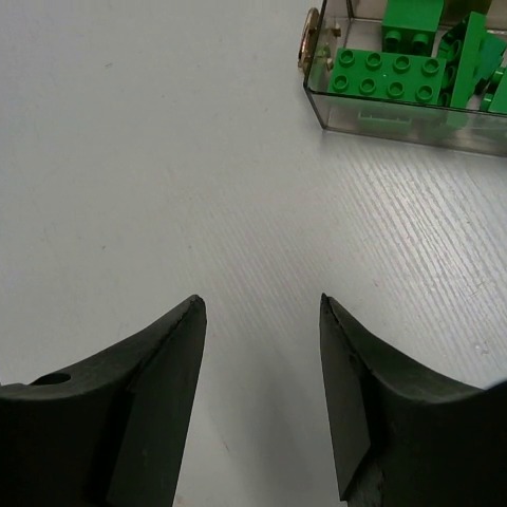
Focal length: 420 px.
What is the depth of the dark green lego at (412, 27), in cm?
23.2
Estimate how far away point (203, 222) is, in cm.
29.7
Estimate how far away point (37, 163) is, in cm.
33.7
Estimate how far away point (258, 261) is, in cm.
28.5
